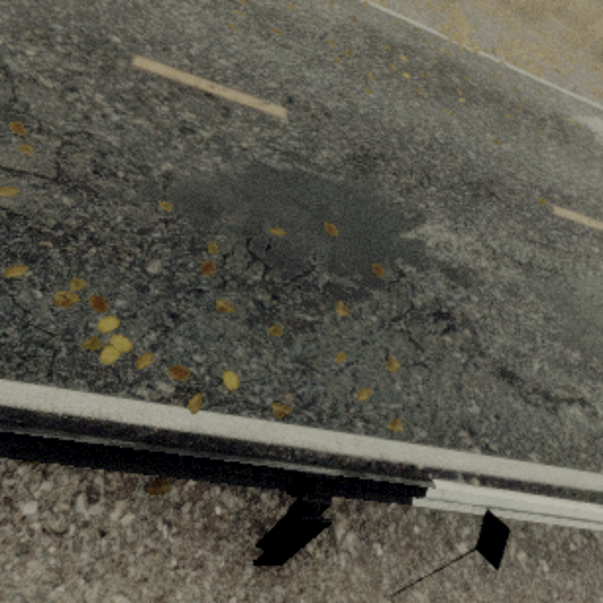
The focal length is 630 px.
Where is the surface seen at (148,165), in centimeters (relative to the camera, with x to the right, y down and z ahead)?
(-127, -114, 559)

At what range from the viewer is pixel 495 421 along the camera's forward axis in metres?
5.37

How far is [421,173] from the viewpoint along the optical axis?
705cm

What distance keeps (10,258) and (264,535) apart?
2597mm

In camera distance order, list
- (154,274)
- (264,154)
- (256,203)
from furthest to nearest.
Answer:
(264,154) → (256,203) → (154,274)

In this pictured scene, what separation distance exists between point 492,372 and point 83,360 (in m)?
3.48

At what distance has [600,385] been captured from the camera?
610 centimetres

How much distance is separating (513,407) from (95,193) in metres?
3.99

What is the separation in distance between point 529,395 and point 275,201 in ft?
9.78

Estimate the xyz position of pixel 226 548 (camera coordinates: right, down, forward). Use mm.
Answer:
(-469, 1627, 4127)

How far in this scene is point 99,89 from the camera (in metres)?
5.92

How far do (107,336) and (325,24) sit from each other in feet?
18.6

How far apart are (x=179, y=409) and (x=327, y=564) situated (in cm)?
148

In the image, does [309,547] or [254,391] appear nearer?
[309,547]

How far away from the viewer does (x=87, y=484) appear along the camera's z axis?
407 centimetres

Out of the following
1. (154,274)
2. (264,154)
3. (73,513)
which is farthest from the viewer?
(264,154)

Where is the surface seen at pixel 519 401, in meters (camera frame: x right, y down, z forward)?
(2.03, 0.93, 5.59)

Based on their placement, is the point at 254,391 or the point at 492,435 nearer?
the point at 254,391

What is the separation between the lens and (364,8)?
363 inches

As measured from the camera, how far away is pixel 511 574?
4716mm

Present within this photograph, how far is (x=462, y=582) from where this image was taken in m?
4.54

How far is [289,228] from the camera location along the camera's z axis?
5770 mm

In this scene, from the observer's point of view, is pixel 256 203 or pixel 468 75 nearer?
pixel 256 203
